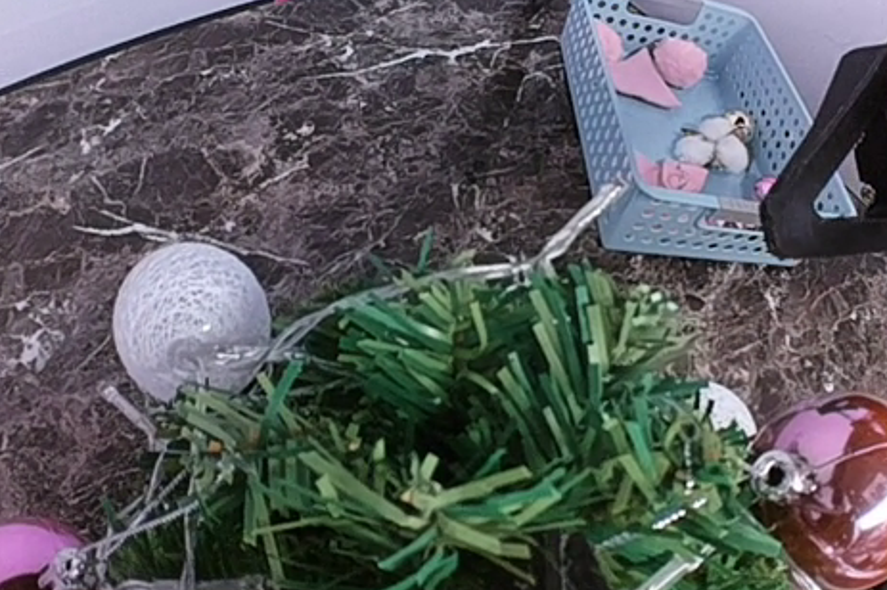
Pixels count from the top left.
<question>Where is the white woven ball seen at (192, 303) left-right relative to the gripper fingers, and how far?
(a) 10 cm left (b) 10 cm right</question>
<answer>a</answer>
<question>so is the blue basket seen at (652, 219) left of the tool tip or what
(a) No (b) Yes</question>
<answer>a</answer>
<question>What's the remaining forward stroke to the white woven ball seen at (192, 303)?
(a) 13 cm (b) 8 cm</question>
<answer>b</answer>
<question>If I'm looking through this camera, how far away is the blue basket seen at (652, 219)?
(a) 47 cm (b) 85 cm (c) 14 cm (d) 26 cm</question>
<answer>a</answer>
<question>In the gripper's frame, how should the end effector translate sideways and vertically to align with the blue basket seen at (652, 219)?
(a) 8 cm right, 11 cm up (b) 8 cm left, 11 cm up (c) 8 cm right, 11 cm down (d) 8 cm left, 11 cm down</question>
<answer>c</answer>
